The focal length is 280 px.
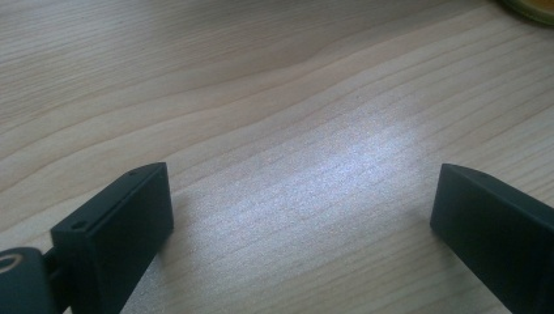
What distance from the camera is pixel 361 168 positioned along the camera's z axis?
6.11 inches

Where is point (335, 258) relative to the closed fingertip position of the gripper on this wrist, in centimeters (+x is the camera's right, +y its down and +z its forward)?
(1.8, 4.0, 2.0)

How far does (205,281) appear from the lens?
13.0cm

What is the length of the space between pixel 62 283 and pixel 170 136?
0.11 meters

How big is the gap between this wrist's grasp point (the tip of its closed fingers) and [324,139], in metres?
0.06

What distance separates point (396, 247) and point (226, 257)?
0.266 ft

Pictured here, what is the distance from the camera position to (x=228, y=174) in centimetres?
15.4

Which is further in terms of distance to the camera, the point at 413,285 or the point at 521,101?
the point at 521,101

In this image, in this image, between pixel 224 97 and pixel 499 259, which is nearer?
pixel 499 259

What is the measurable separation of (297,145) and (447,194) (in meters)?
0.08

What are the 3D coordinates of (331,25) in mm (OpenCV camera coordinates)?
(40, -98, 209)

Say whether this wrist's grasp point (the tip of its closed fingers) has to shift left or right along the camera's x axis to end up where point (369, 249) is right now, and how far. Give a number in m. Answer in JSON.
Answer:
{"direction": "right", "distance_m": 0.035}

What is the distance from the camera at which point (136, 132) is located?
16.8cm

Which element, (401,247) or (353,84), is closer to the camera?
(401,247)

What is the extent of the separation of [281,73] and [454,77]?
0.372 feet

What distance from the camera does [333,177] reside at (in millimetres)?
153

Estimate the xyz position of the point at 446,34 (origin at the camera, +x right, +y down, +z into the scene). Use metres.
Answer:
(0.121, -0.087, 0.201)

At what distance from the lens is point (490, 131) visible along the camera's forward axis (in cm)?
16.5

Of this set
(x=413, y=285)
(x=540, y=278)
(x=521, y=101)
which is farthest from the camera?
(x=521, y=101)

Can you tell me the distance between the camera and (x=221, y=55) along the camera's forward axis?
0.20 metres

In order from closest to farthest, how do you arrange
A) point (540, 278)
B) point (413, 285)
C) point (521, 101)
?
point (540, 278) → point (413, 285) → point (521, 101)

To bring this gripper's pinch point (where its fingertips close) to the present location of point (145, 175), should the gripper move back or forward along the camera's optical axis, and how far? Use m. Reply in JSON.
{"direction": "back", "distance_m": 0.026}

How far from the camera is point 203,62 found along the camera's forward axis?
19.4cm

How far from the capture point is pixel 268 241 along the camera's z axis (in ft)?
0.45

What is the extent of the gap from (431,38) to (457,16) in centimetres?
3.4

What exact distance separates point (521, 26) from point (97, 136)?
0.977 feet

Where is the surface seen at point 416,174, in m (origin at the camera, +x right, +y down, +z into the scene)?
(0.075, 0.009, 0.153)
